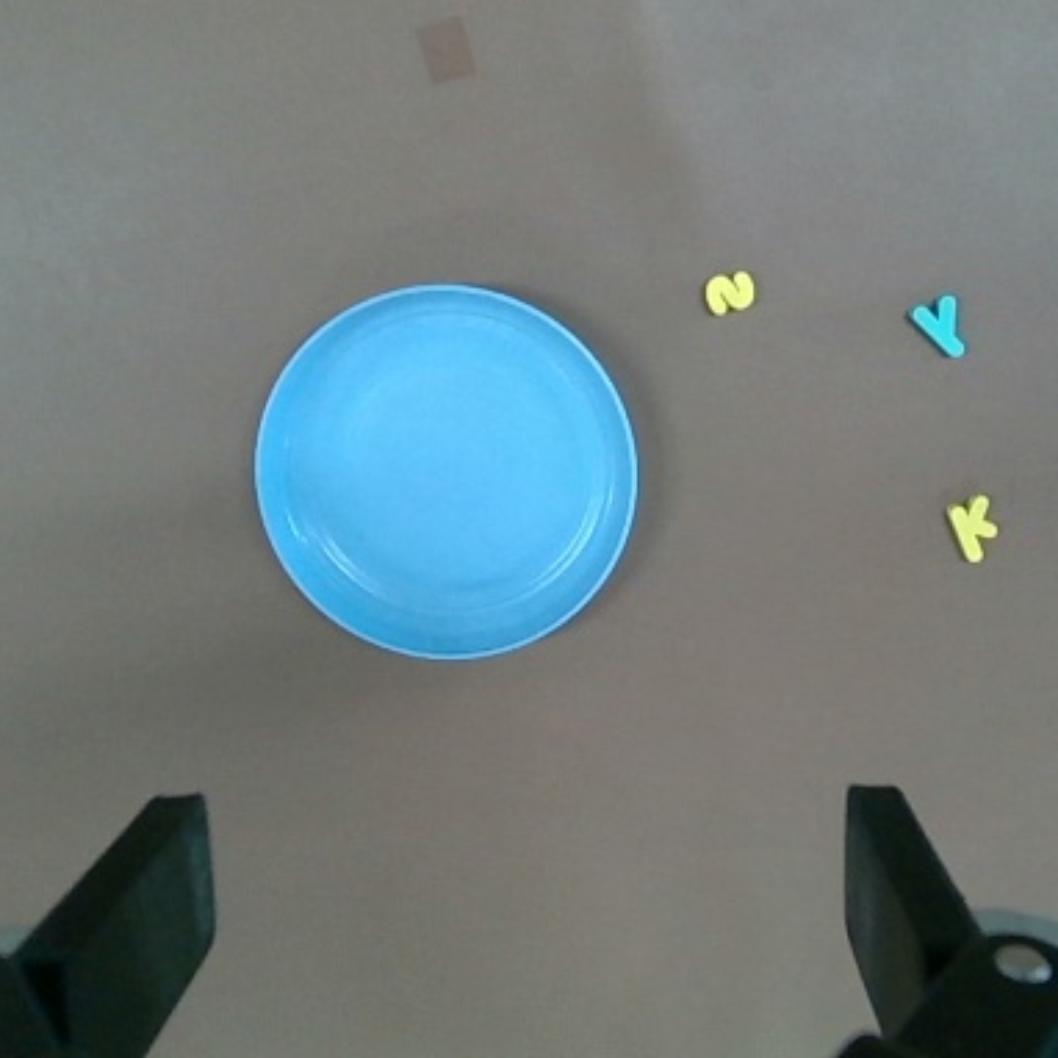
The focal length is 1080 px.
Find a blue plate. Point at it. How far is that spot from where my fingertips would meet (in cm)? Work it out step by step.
Where the fingertips would meet: at (534, 811), depth: about 16.4 cm
Blue plate: at (447, 441), depth: about 57.1 cm
Ahead = object depth - fingertip depth = 57.1 - 16.4 = 40.7 cm
Right of the fingertips: about -7.1 cm
Down from the fingertips: about -4.3 cm
Distance = sqrt(ahead^2 + right^2 + down^2) = sqrt(40.7^2 + (-7.1)^2 + (-4.3)^2) = 41.5 cm
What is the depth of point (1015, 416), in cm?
57.6
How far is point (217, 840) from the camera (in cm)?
61.2
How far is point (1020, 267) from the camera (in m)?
0.56
